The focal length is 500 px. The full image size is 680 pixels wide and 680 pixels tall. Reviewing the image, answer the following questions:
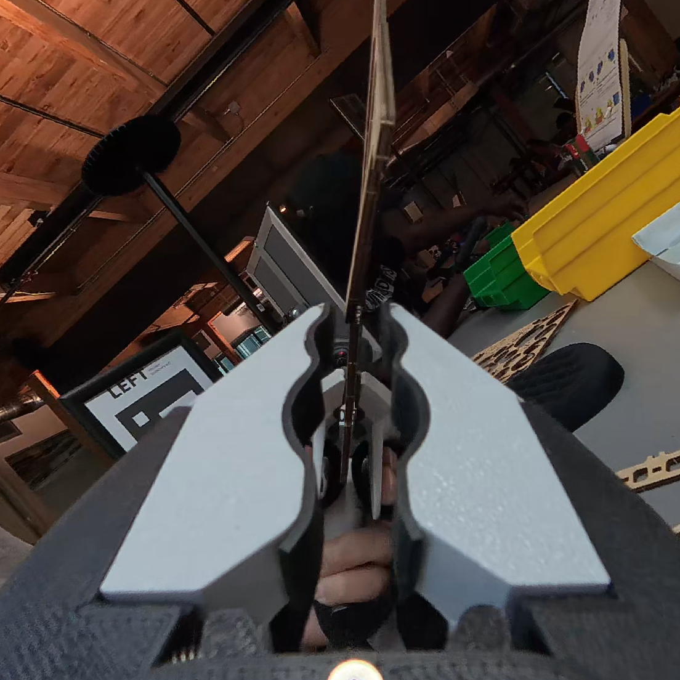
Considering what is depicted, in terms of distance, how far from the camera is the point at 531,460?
0.264 ft

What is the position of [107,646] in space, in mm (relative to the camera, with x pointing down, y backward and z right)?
(36, -59, -27)

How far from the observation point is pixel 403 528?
7.2cm

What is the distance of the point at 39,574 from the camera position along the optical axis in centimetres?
6.7

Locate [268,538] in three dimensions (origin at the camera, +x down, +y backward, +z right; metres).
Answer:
(0.028, -0.070, -0.010)

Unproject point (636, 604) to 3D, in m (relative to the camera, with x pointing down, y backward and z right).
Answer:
(0.033, -0.059, 0.037)

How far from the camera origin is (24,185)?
13.242 feet

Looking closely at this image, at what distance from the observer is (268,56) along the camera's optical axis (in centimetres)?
494.2

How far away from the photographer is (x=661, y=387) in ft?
0.96

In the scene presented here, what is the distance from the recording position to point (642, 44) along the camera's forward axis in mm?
4427

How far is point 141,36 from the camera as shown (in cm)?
368.8

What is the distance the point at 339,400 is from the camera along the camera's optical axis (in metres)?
0.21
